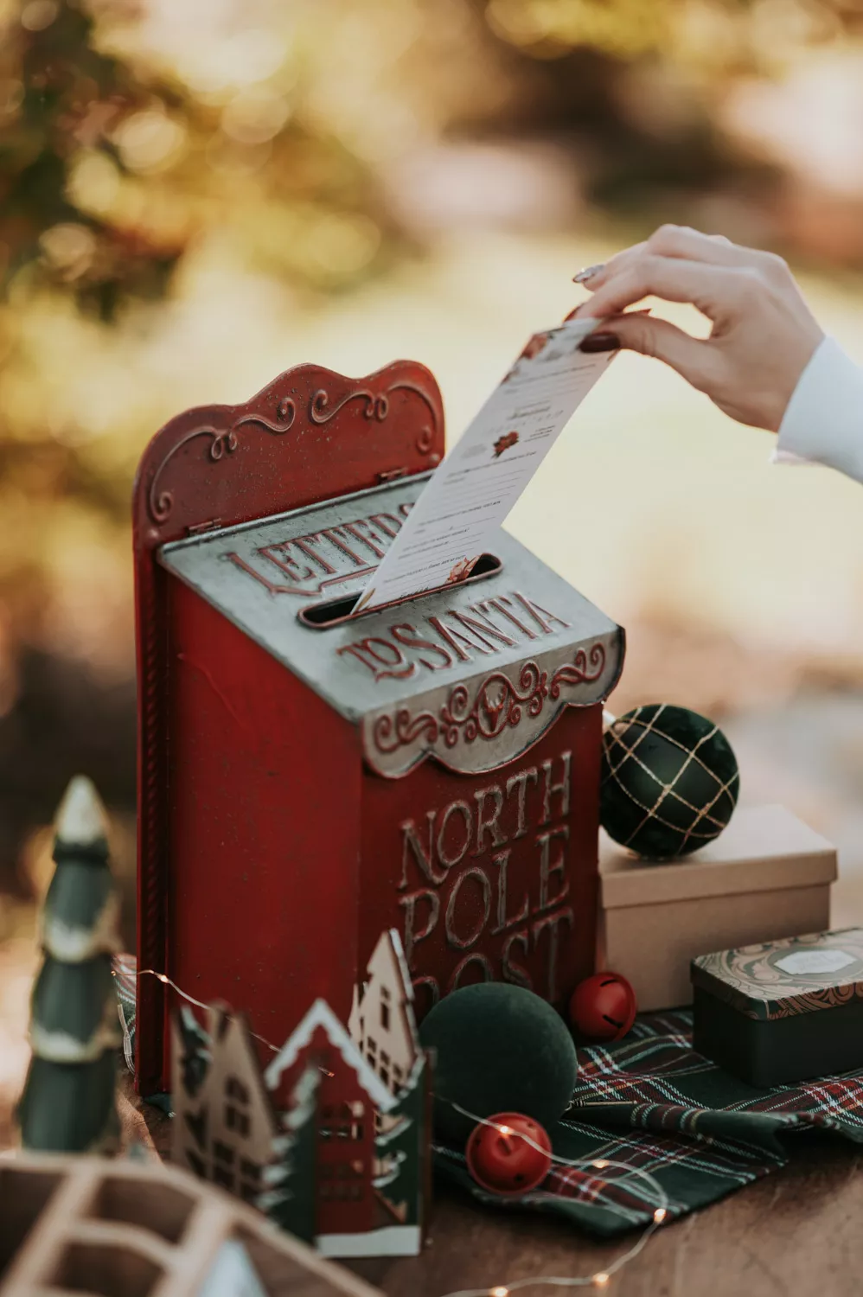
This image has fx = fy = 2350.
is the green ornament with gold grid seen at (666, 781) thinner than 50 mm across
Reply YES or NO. NO
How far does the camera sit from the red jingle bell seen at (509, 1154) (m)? 1.117 m
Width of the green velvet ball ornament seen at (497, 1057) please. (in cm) 8.1 cm
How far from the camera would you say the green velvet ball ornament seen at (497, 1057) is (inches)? 44.9 in
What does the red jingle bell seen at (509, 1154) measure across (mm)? 40 mm
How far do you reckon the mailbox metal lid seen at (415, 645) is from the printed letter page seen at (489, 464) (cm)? 10.9 cm
